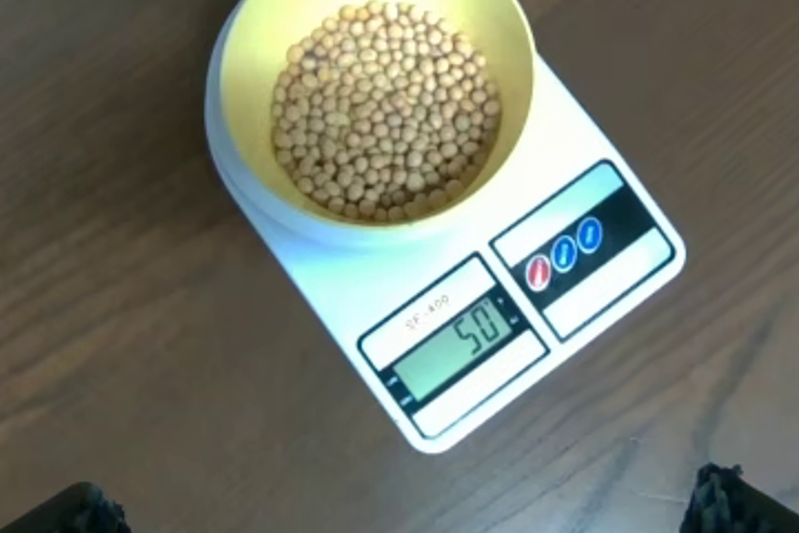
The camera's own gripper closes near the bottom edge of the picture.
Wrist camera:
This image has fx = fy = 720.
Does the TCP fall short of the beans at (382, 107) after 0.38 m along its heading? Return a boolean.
false
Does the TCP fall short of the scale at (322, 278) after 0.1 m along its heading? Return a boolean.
true
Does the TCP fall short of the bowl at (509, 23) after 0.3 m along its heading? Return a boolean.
false
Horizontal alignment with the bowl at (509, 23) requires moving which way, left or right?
right
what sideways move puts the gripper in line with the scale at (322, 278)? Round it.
left by 4 cm
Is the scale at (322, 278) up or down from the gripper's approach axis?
down
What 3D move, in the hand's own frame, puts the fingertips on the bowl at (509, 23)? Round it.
right by 4 cm, up by 3 cm, forward by 22 cm
